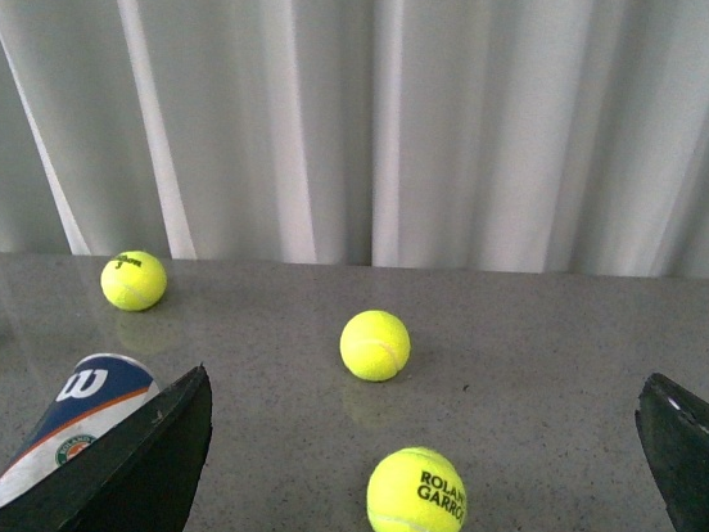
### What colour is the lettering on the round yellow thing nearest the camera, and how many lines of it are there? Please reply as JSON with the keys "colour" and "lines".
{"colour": "black", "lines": 2}

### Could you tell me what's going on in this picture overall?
Three yellow tennis balls and a navy and white ball can are spread out on a dark grey speckled surface. A pale grey-white curtain hangs behind them, and black gripper fingers reach in from the left and right edges.

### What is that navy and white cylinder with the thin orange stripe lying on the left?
It's a Wilson tennis ball can lying on its side.

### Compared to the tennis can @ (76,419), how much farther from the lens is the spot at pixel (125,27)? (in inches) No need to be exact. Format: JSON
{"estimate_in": 7}

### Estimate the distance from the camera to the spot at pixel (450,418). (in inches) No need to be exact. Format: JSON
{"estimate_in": 18}

